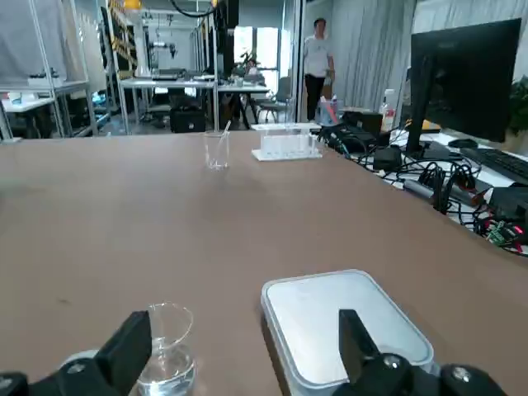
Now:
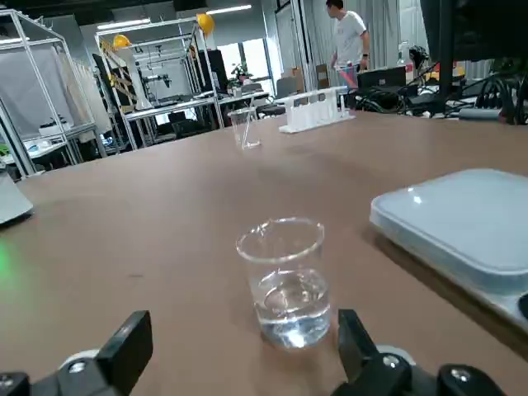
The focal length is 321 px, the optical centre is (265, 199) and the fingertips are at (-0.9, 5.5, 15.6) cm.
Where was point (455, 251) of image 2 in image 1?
[290, 355]
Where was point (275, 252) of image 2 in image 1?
[160, 332]
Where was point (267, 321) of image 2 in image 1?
[142, 383]
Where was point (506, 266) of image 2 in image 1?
[308, 380]
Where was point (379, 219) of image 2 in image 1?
[263, 303]
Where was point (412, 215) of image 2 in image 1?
[284, 310]
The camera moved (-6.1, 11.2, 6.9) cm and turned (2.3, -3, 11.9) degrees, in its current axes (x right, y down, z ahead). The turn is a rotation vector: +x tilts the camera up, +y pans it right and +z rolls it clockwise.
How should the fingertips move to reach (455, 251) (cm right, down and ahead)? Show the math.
Match in image 1: (290, 355)
Lens distortion: small
With the camera's turn undone = (290, 355) rotated by (-2.3, 3, -11.9) degrees = (342, 362)
Disparity in x = 342 - 455 = -113 px
Pixels from centre = 342 - 265 = 77 px
Depth = (focal length * move right - pixels from centre * move ahead) / disparity = (321 * (-6.1) - 77 * 6.9) / (-113) = (-1958.1 - 531.3) / (-113) = -2489.4 / (-113) = 22.0 cm
Right of the camera ~ 13.2 cm
Down from the camera ~ 3.6 cm
Offset = (right, down, depth) - fingertips = (13.2, 3.6, 22.0) - (-0.9, 5.5, 15.6) = (14.1, -1.9, 6.4) cm
Would closing now pinch that exact spot? no
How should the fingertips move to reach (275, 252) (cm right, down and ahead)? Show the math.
Match in image 1: (160, 332)
Lens distortion: small
With the camera's turn undone = (160, 332) rotated by (-2.3, 3, -11.9) degrees = (207, 363)
Disparity in y = 363 - 252 = 111 px
Pixels from centre = 363 - 199 = 164 px
Depth = (focal length * move down - pixels from centre * move ahead) / disparity = (321 * 11.2 - 164 * 6.9) / 111 = (3595.2 - 1131.6) / 111 = 2463.6 / 111 = 22.2 cm
Right of the camera = (x - centre x) * depth / focal length = (275 - 265) * 22.2 / 321 = 0.7 cm
Down from the camera = (y - centre y) * depth / focal length = (252 - 199) * 22.2 / 321 = 3.7 cm
Offset = (right, down, depth) - fingertips = (0.7, 3.7, 22.2) - (-0.9, 5.5, 15.6) = (1.6, -1.8, 6.6) cm
Would closing now pinch that exact spot? no
